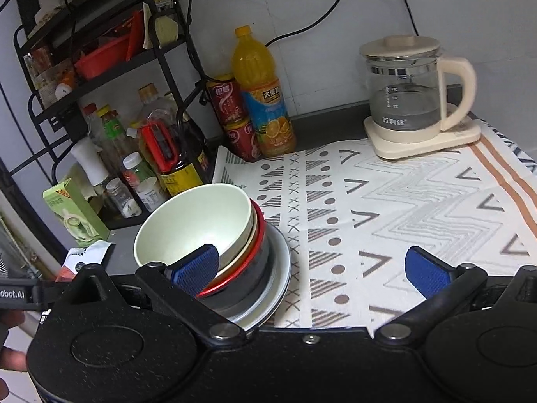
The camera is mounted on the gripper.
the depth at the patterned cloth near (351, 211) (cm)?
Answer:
44.5
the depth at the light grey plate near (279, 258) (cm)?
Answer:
34.4
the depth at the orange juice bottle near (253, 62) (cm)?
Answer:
50.3
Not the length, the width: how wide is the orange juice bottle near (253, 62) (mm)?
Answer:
74
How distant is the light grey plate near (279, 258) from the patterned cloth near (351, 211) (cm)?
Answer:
15.0
